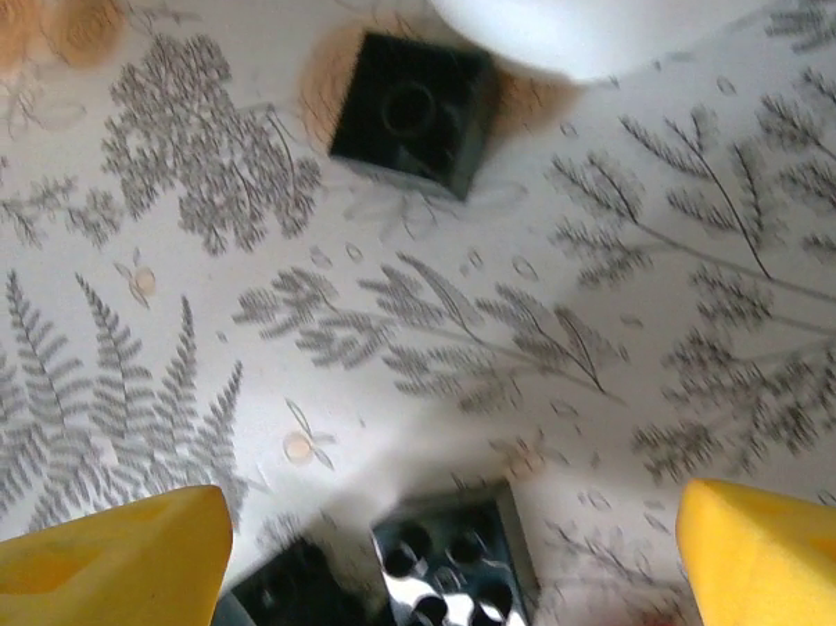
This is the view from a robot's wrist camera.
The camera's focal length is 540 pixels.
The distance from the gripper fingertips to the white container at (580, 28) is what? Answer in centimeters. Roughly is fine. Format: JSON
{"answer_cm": 9}
